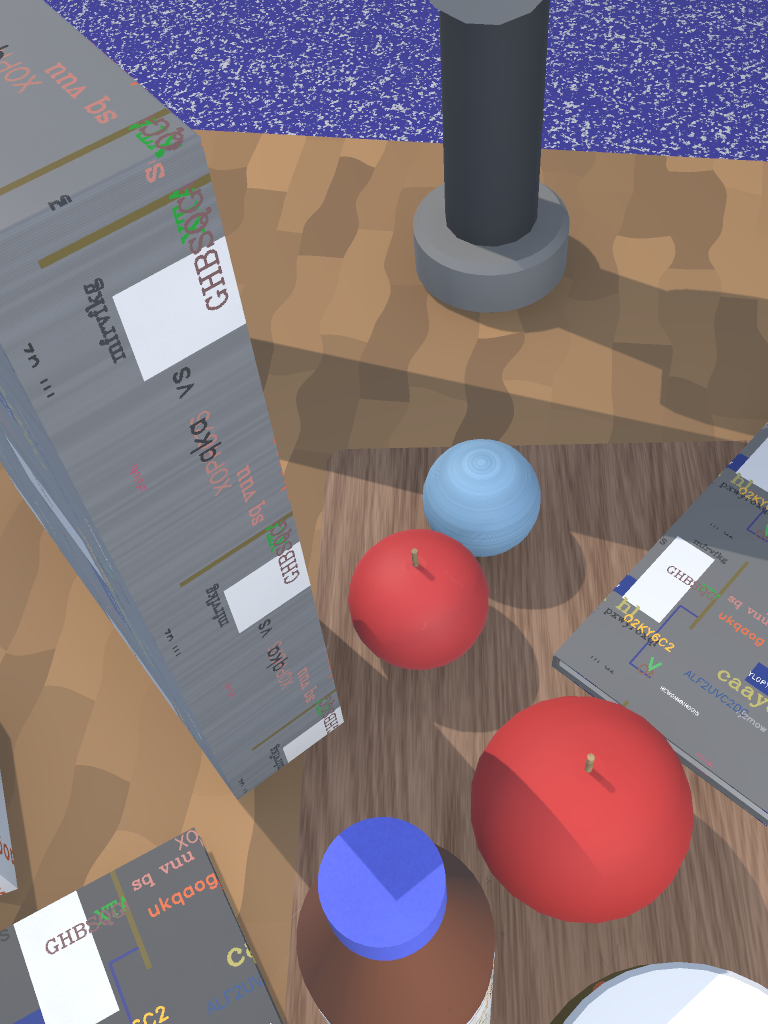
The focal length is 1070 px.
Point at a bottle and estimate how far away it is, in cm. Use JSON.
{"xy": [396, 931], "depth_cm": 24.2}
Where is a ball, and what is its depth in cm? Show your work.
Location: (482, 496)
Endpoints: (432, 465), (533, 525)
Apparent span = sqrt((533 - 432)**2 + (525 - 465)**2) = 117 px
True span ~ 5.2 cm
Distance = focal length * true span / apparent span = 1070 * 5.2 / 117 = 47.6 cm
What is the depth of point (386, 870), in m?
0.250
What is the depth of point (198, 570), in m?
0.314
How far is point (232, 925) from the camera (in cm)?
39.8
